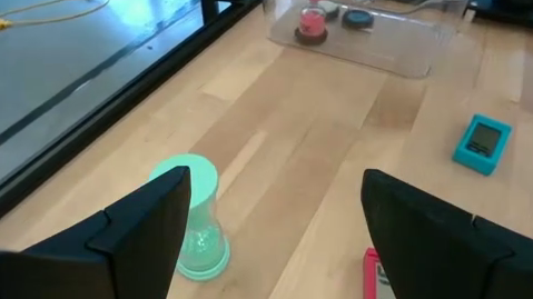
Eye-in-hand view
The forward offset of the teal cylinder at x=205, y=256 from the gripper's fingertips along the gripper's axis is 119 millimeters.
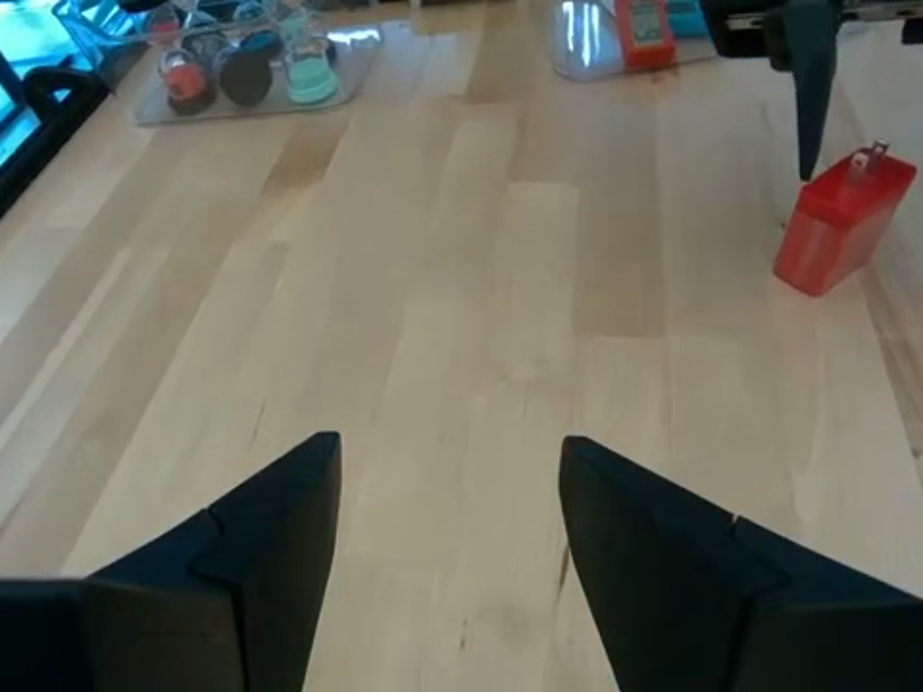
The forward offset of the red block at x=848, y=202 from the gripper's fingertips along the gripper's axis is 190 millimeters.
